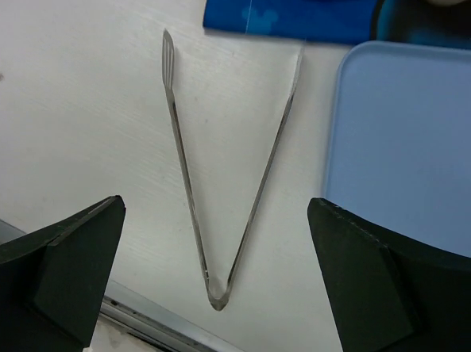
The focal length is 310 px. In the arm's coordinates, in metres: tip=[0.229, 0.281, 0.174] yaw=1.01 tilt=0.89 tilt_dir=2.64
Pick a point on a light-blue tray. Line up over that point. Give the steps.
Light-blue tray: at (399, 166)
Where the gripper would land: (229, 185)
Gap right in the picture ≈ 0.167 m
Gap up in the picture ≈ 0.020 m
Picture right, in the arm's axes = (cos(yaw), sin(yaw)) = (cos(1.01), sin(1.01)) = (0.532, 0.847)
Picture up, in the arm's axes = (-sin(yaw), cos(yaw)) = (-0.847, 0.532)
Move = gap right * picture right + gap up * picture up = 0.167 * (0.532, 0.847) + 0.020 * (-0.847, 0.532) = (0.072, 0.152) m
New position = tip + move = (0.229, 0.281) + (0.072, 0.152) = (0.301, 0.433) m
Distance to move = sqrt(0.072^2 + 0.152^2) = 0.168 m
Lined up before the move (within 0.02 m)? 0.168 >= 0.02, so no
